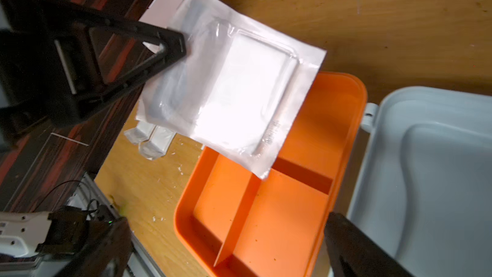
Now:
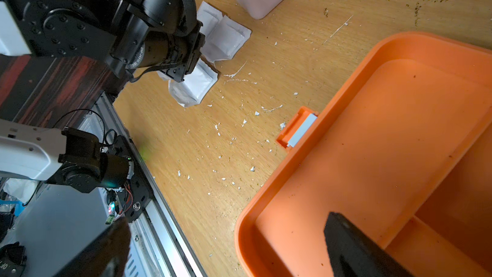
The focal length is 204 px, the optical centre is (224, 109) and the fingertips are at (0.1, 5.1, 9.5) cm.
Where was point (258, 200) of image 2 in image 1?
[187, 193]
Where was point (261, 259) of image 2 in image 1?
[197, 235]
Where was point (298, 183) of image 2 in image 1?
[215, 175]
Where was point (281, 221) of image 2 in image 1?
[207, 205]
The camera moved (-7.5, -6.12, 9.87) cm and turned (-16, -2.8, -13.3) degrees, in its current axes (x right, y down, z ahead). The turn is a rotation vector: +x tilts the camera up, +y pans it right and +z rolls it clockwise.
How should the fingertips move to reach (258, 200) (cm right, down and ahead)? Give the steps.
In image 1: (187, 193)
Lens distortion: small
Without the rotation = (187, 193) rotated by (16, 2.8, 13.3) degrees = (189, 123)
Shift in y = 123 - 200 = -77 px
Pixels from centre = 123 - 109 = 14 px
Depth = (focal length * move down - pixels from centre * move ahead) / shift = (204 * (-6.12) - 14 * 9.87) / (-77) = (-1248.48 - 138.18) / (-77) = -1386.66 / (-77) = 18.0 cm
Right of the camera ~ 3.0 cm
Down from the camera ~ 7.5 cm
From the fingertips = (right, down, depth) - fingertips = (3.0, 7.5, 18.0) - (0.1, 5.1, 9.5) = (2.9, 2.4, 8.5) cm
Between the fingers? no
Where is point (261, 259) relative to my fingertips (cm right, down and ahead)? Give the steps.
In image 1: (197, 235)
Lens distortion: small
Without the rotation = (197, 235) rotated by (16, 2.8, 13.3) degrees = (191, 159)
Shift in y = 159 - 259 = -100 px
Pixels from centre = 159 - 109 = 50 px
Depth = (focal length * move down - pixels from centre * move ahead) / shift = (204 * (-6.12) - 50 * 9.87) / (-100) = (-1248.48 - 493.5) / (-100) = -1741.98 / (-100) = 17.4 cm
Right of the camera ~ 3.1 cm
Down from the camera ~ 11.9 cm
From the fingertips = (right, down, depth) - fingertips = (3.1, 11.9, 17.4) - (0.1, 5.1, 9.5) = (3.0, 6.8, 7.9) cm
Between the fingers? no
